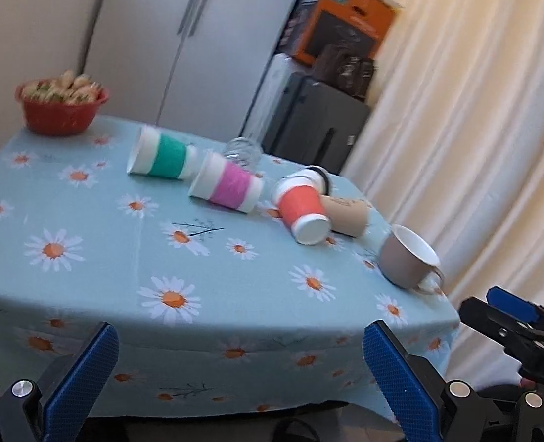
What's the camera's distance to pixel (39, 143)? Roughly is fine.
0.38m
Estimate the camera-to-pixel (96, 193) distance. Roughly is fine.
0.34m
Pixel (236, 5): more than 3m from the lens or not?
no
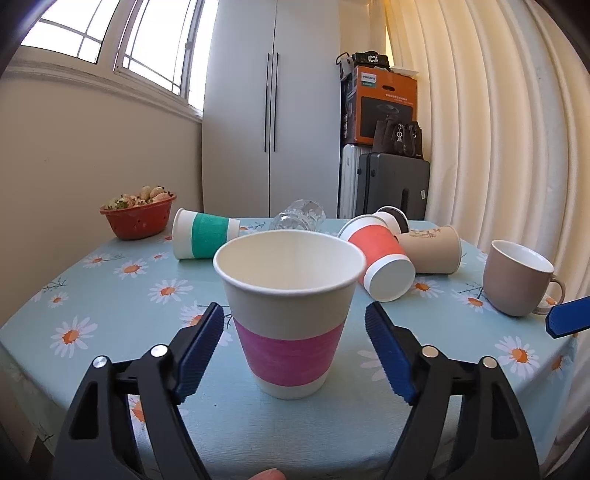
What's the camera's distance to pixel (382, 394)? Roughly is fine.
0.12m
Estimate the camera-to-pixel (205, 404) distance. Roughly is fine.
0.11m
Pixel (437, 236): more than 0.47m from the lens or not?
no
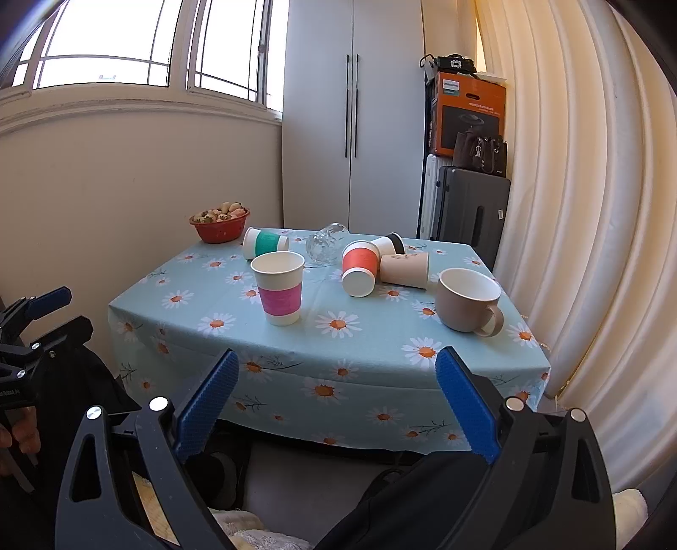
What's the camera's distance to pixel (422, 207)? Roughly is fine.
1.67m
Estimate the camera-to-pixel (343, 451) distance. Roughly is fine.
0.53m
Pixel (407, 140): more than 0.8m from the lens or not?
yes
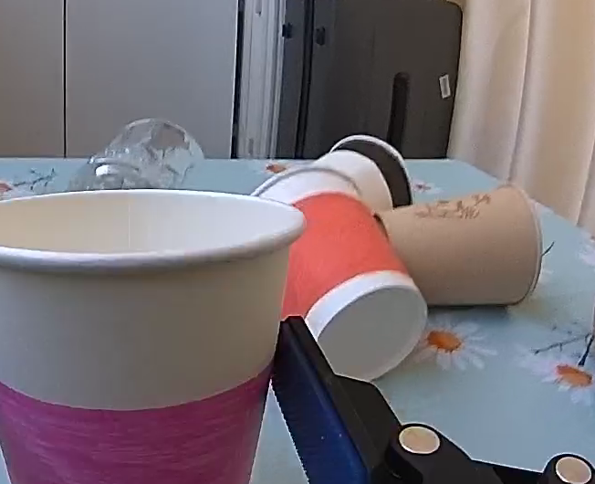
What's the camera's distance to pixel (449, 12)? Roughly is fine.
1.19m
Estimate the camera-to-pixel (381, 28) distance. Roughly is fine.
1.15m
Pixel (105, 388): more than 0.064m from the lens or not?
yes
